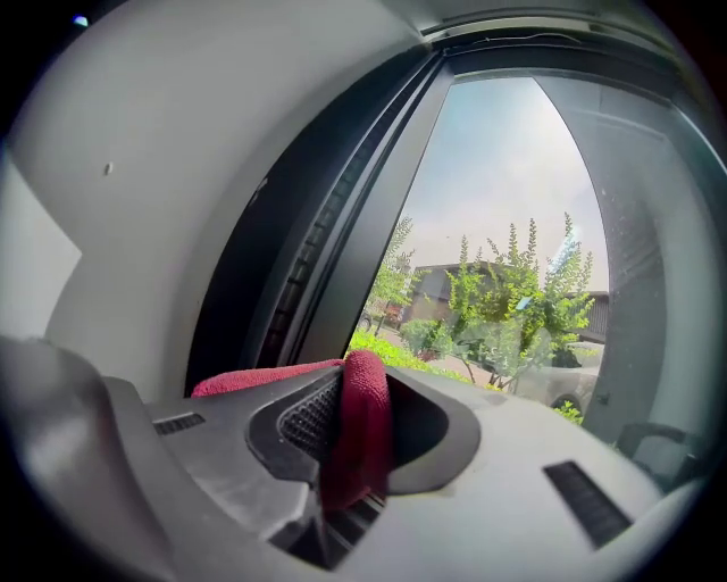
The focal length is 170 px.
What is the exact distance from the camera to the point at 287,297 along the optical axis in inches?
4.29

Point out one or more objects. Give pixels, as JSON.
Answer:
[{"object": "cloth", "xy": [361, 422]}]

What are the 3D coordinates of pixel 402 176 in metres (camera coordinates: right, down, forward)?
(0.040, -0.122, 0.171)

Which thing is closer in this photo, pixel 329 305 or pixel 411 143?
pixel 329 305

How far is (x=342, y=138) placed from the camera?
135 mm

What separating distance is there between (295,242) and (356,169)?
7.9 cm

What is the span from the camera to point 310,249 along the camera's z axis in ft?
0.375

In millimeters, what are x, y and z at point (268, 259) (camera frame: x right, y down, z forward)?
(-74, -20, 118)

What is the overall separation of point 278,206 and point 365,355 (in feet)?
0.410

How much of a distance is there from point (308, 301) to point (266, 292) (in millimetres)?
30

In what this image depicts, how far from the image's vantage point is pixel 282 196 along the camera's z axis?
119mm

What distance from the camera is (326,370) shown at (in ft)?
0.311

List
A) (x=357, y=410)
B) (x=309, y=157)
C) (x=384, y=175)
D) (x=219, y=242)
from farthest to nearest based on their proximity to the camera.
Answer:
(x=384, y=175)
(x=309, y=157)
(x=219, y=242)
(x=357, y=410)

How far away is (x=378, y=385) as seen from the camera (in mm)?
81

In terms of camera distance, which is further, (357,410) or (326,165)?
(326,165)

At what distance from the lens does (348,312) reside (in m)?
0.155

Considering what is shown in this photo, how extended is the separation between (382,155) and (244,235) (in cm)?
14.0

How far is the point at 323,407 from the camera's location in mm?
74
